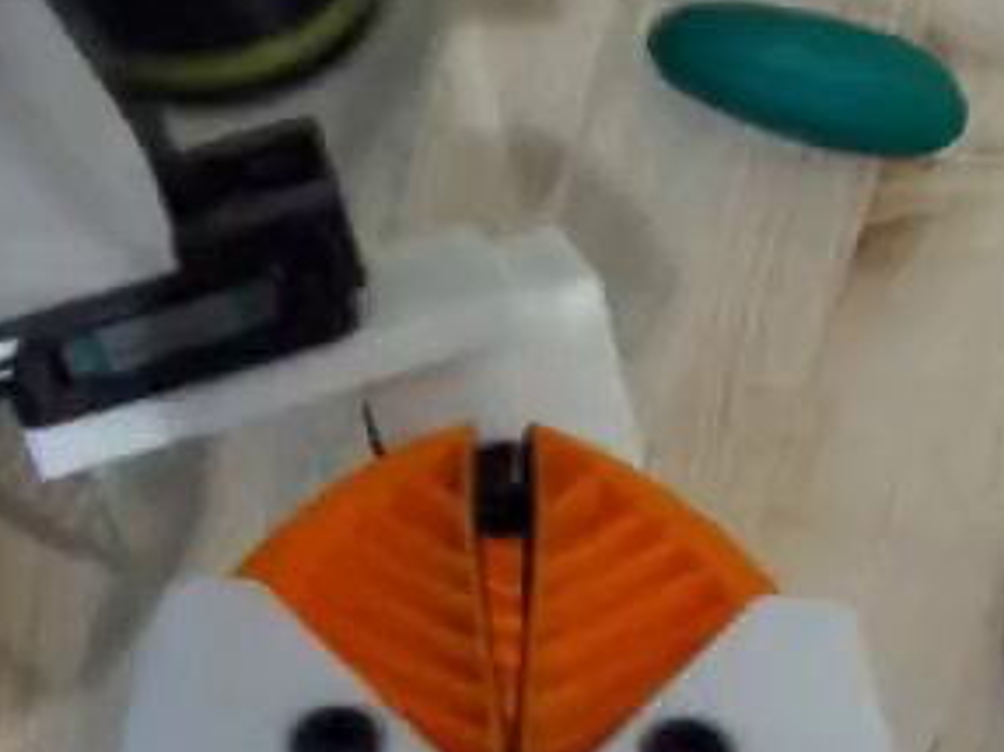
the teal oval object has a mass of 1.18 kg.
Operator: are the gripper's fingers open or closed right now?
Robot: they're closed or very nearly closed, with just a thin gap between them.
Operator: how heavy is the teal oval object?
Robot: 1.18 kg
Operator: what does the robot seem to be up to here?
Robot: maybe handling a white strip-like object, but it's unclear
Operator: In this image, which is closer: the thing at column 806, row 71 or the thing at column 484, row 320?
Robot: the thing at column 484, row 320
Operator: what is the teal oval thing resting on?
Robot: it's resting on a light wooden surface.
